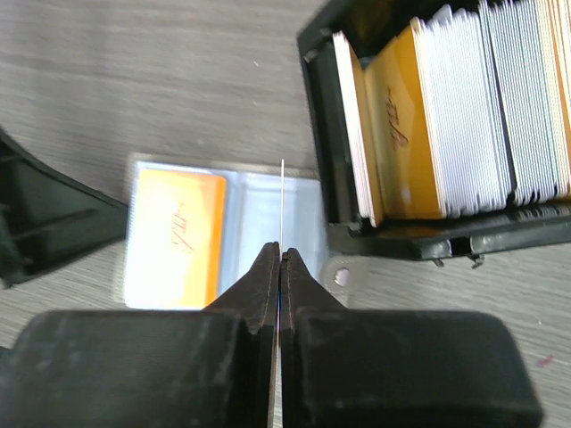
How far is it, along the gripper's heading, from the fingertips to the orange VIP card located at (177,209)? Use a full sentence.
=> For the fingertips to be even with the orange VIP card located at (177,209), the arm must advance 0.060 m.
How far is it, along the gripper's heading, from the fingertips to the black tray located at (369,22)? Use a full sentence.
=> For the fingertips to be even with the black tray located at (369,22), the arm must advance 0.094 m.
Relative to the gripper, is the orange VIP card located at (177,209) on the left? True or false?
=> True.
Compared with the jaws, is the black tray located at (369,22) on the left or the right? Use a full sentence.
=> The side of the gripper that the black tray located at (369,22) is on is the right.
